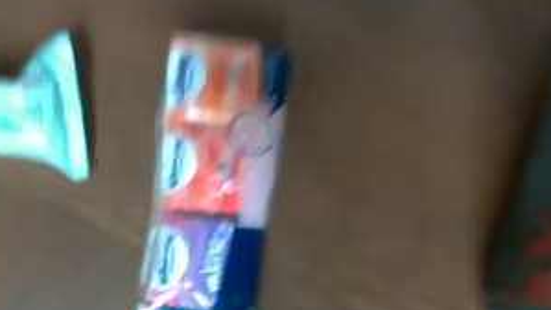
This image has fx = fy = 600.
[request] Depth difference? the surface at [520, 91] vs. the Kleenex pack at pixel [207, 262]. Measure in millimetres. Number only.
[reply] 121
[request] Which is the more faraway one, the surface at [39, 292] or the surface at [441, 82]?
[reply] surface at [441, 82]
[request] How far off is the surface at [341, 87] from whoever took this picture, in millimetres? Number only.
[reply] 434
